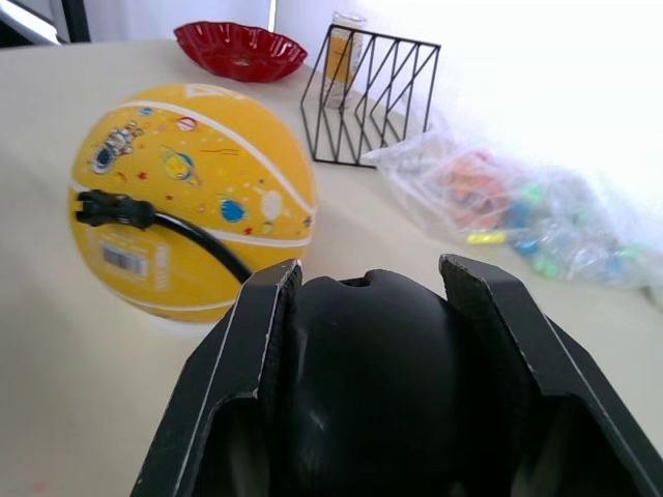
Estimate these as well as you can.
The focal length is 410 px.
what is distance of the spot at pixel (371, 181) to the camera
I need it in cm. around 51.9 cm
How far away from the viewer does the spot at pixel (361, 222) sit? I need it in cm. around 45.2 cm
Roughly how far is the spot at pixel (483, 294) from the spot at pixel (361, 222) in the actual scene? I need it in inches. around 15.0 in
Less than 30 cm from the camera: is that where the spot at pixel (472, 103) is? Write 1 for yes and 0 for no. 0
